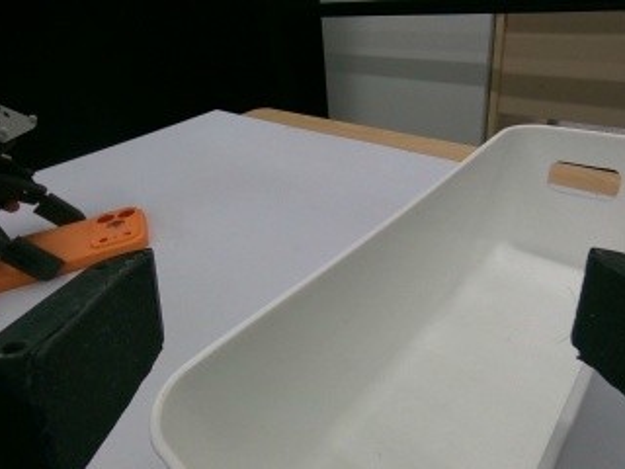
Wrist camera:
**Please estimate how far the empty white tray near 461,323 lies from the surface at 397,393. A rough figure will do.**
66 mm

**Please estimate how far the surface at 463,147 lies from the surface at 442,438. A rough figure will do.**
422 mm

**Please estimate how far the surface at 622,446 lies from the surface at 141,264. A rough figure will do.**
218 mm

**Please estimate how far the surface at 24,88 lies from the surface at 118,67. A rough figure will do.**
238 mm

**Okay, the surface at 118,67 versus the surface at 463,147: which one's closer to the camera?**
the surface at 463,147

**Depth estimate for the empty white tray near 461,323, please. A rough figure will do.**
257 mm

